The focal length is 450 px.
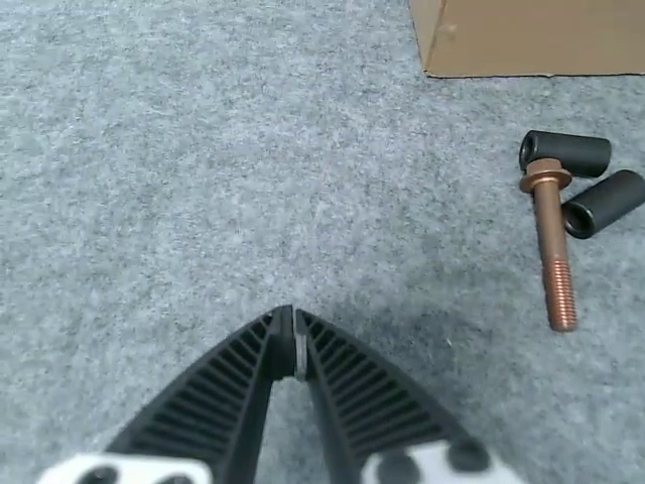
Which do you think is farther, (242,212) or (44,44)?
(44,44)

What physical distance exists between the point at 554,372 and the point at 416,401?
4.33 inches

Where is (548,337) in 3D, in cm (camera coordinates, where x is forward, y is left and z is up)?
(18.1, -9.0, -3.8)

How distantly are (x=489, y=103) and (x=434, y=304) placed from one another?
0.388 ft

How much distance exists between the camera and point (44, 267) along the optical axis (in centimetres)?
18.9

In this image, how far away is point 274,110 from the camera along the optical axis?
0.763ft

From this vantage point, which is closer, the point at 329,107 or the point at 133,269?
the point at 133,269

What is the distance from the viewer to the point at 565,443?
163 mm

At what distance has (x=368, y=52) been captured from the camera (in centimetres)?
25.4

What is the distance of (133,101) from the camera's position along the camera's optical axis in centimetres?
23.2

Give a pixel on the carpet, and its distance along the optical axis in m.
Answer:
[181, 150], 0.219 m

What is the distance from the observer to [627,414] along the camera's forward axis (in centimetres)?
16.8

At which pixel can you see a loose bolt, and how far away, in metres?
[551,247], 0.189 metres

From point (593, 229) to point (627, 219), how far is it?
0.030 metres

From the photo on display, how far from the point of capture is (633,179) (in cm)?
19.7

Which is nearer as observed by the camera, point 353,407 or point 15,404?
point 353,407

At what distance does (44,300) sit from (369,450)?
0.514 ft

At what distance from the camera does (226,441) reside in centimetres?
8.4

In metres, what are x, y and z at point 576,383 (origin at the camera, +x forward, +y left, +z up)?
(0.173, -0.097, -0.054)
